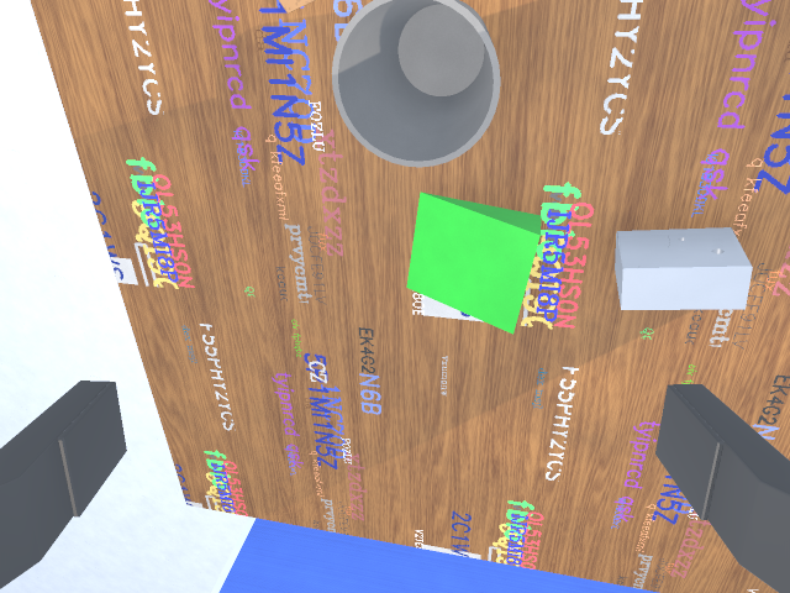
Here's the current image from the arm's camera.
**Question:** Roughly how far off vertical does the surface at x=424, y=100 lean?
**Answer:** 9 deg.

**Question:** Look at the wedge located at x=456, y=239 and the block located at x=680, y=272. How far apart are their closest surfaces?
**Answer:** 1.8 in.

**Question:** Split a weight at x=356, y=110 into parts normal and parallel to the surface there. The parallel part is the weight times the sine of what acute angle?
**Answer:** 81 deg.

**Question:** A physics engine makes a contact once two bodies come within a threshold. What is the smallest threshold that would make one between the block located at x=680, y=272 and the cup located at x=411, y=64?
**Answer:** 4.5 in.

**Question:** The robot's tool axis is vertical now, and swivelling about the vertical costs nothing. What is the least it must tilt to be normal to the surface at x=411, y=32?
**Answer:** 1 deg.

